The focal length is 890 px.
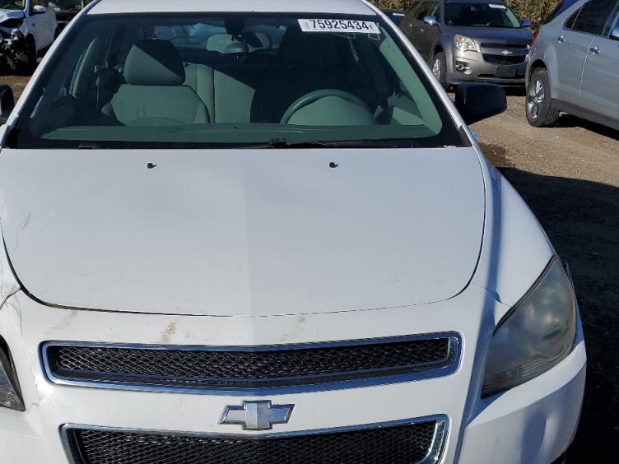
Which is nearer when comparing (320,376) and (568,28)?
(320,376)

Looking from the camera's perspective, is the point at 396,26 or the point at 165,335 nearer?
the point at 165,335

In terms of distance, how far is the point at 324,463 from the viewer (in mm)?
2259

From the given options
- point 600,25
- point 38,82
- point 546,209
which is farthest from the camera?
point 600,25

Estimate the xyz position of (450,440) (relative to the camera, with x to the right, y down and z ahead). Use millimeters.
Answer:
(365, 542, 2312)

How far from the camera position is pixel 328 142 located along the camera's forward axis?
138 inches

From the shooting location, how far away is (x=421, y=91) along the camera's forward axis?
394 centimetres

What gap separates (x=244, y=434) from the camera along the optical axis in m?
2.17

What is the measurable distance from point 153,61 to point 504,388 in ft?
7.84

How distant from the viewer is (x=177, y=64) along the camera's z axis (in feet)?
13.5

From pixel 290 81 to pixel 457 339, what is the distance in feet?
6.41

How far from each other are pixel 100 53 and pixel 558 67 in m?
8.13

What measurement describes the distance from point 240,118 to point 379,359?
172cm

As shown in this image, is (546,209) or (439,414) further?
(546,209)

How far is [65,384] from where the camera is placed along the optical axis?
2.20 m

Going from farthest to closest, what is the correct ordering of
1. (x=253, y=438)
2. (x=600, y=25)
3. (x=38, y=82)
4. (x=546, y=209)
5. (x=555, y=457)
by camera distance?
1. (x=600, y=25)
2. (x=546, y=209)
3. (x=38, y=82)
4. (x=555, y=457)
5. (x=253, y=438)

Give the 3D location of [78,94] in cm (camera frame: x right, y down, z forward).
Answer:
(-102, -61, 392)

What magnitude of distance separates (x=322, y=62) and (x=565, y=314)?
1.92m

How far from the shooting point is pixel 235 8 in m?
4.21

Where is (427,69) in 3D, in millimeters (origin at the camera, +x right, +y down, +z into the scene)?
(521, -720, 4073)

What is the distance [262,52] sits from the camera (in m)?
4.23

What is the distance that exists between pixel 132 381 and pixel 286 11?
8.21 ft

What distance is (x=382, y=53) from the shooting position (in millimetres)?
4238
